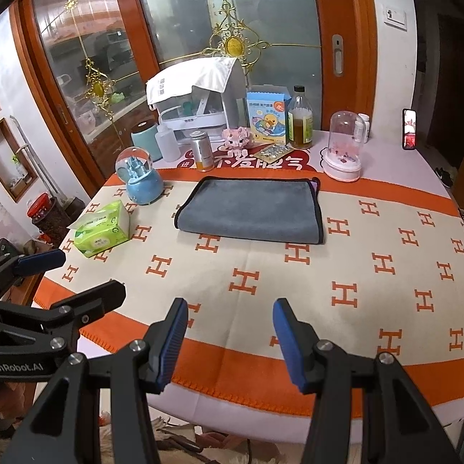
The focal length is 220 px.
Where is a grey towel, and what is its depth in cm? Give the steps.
Position in the image: (278, 210)
Edges: (179, 208), (320, 211)
Apparent size = sqrt((320 - 179)^2 + (211 - 208)^2) = 141 px
Real size: about 30.6 cm
Distance = focal length * real size / apparent size = 220 * 30.6 / 141 = 47.7 cm
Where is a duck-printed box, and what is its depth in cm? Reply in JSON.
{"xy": [268, 102], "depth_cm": 54.5}
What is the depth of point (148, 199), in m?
0.537
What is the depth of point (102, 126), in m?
1.230
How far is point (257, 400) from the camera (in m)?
0.254
